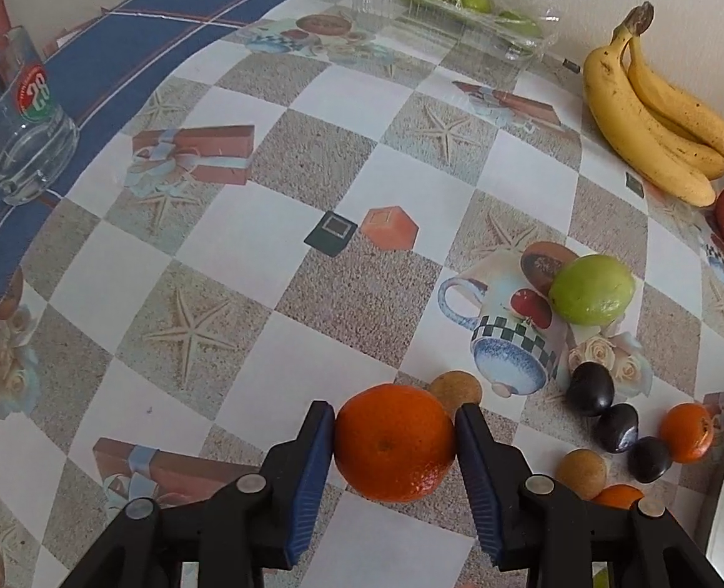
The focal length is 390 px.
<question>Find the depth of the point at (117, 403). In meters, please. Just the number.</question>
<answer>0.159</answer>
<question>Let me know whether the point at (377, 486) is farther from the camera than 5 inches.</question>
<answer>no</answer>
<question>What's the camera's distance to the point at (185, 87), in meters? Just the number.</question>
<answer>0.239</answer>
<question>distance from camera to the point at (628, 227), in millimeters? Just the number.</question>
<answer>225</answer>
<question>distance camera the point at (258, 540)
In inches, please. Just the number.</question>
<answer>2.4</answer>
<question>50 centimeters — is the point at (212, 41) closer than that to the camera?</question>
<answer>yes</answer>
